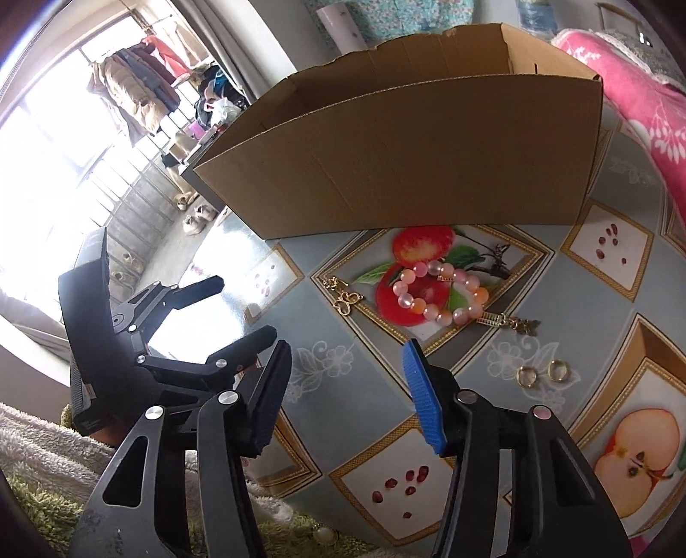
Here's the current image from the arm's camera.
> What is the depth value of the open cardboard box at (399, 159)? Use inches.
5.6 inches
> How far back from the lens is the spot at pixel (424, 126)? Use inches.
4.6 inches
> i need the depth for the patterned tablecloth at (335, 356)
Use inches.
6.8 inches
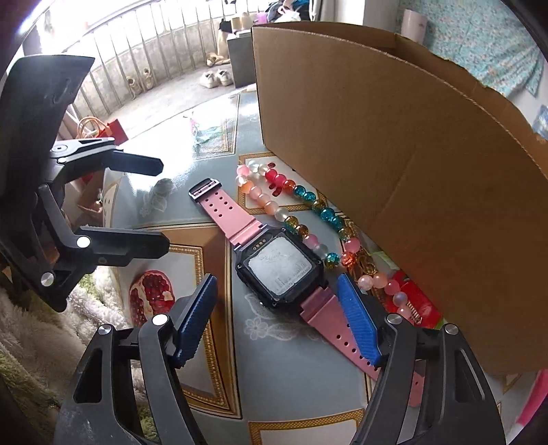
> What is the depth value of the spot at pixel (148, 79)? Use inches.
56.9 inches
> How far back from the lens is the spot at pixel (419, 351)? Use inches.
2.3 inches
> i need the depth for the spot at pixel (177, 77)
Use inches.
62.1 inches
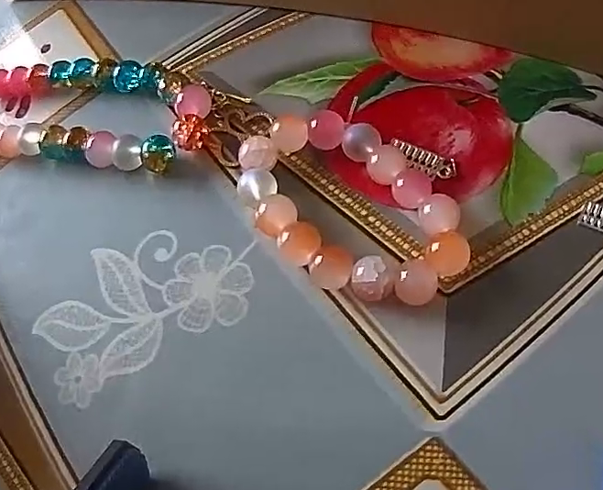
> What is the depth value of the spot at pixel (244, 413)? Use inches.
4.6 inches
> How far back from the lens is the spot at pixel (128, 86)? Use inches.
6.4 inches
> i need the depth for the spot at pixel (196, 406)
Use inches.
4.7 inches
